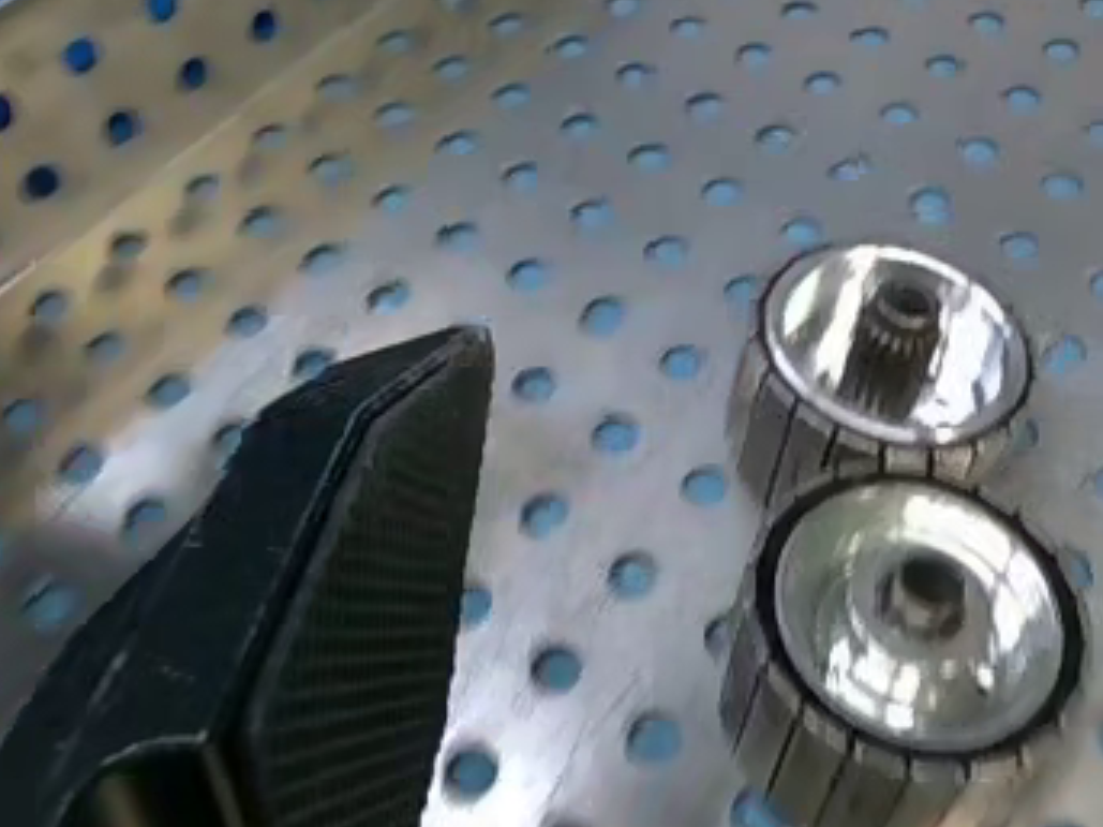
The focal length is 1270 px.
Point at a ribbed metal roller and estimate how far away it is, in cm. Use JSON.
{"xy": [908, 632], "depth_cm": 13.8}
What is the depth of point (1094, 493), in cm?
16.9
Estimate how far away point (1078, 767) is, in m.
0.15
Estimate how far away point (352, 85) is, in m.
0.23
